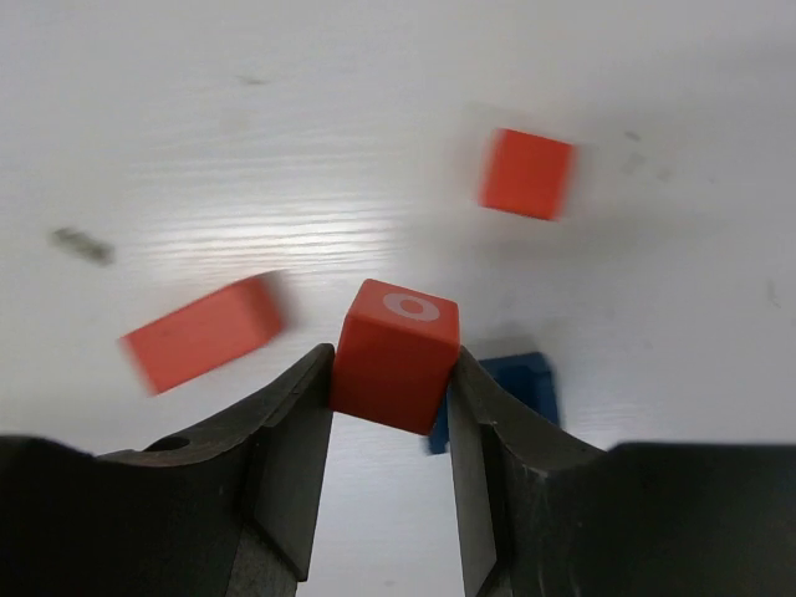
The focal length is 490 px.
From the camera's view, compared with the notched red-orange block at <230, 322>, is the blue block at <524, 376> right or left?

Right

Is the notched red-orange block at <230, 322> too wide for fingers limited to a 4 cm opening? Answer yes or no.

No

